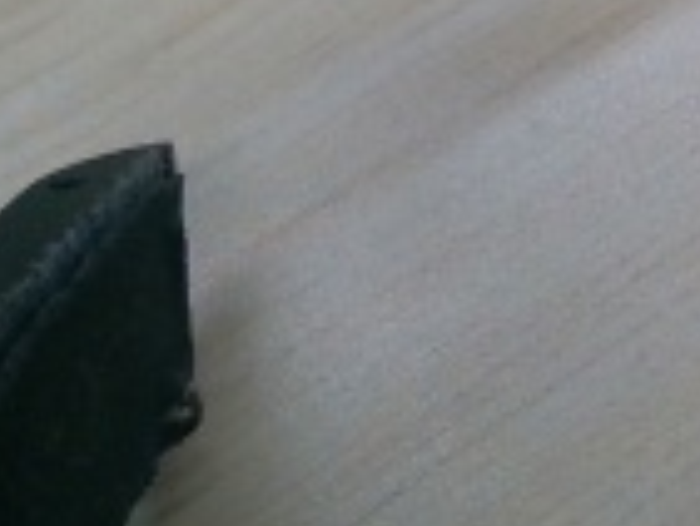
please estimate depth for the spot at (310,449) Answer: 4.3 in
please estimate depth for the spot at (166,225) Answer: 3.6 in
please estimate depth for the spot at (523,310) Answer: 4.4 in
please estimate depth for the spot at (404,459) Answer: 4.3 in
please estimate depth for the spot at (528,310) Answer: 4.4 in
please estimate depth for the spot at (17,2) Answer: 5.4 in
